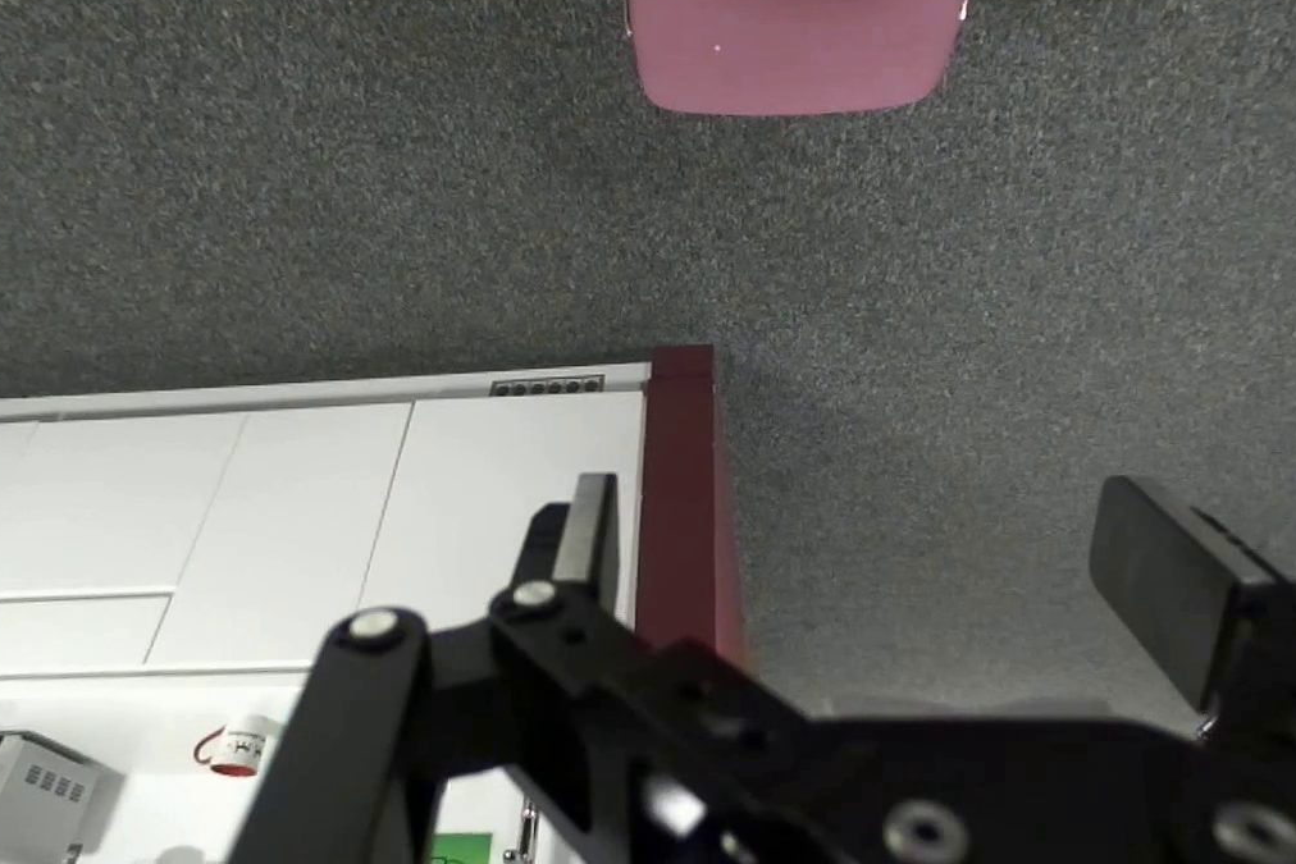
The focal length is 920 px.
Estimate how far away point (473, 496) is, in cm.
218.1
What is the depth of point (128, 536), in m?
2.17
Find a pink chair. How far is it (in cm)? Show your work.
Location: (794, 32)
Endpoints: (628, 29), (959, 29)
Apparent span = 959 - 628 = 331 px
Actual span ≈ 42.1 cm
Depth = focal length * actual span / apparent span = 920 * 42.1 / 331 = 117.0 cm
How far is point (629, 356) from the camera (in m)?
2.37
